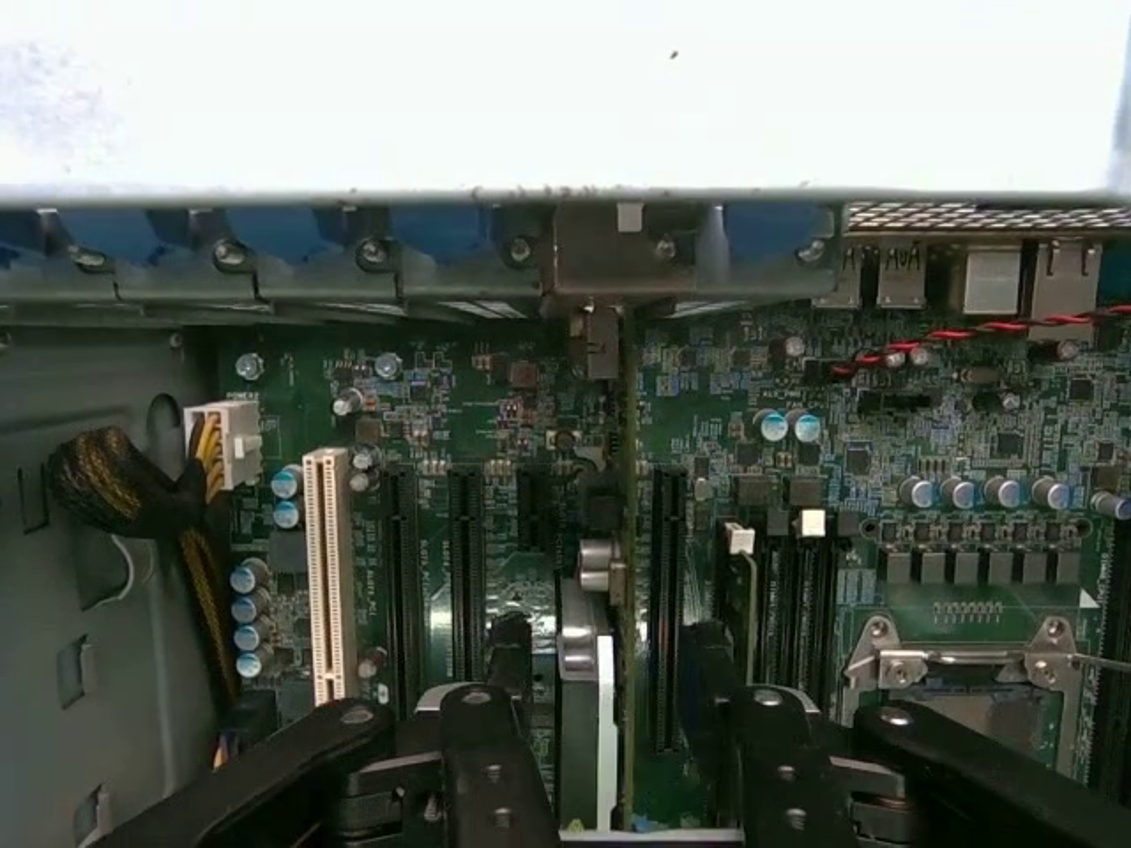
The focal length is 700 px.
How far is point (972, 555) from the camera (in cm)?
20.6
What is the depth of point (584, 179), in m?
0.057
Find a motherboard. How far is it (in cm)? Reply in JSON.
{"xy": [893, 520], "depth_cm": 21.3}
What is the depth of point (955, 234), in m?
0.167
